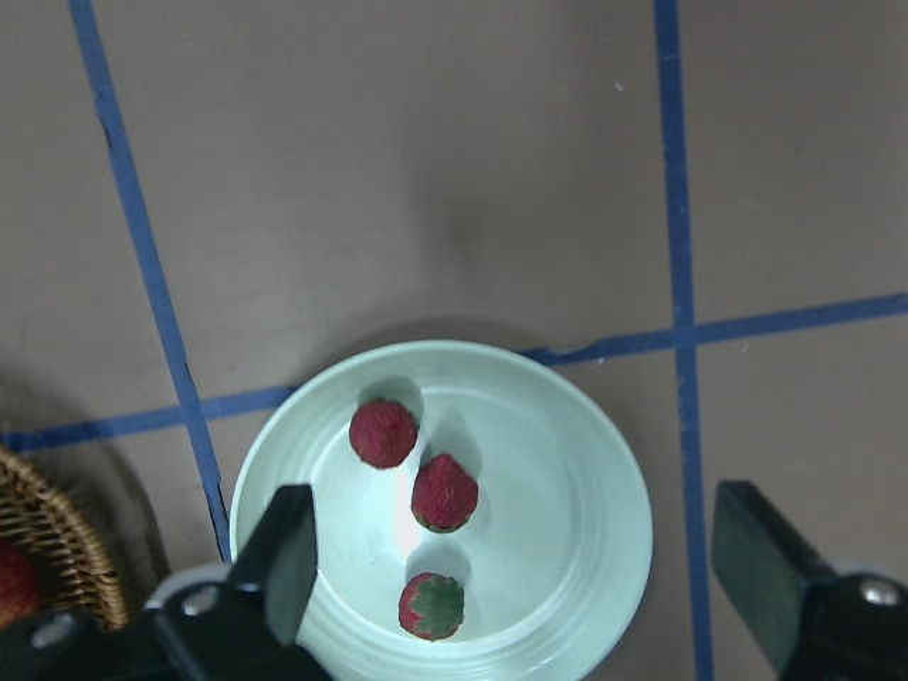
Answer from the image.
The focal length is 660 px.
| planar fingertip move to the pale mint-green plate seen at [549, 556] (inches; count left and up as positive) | [-1.1, -4.1] |
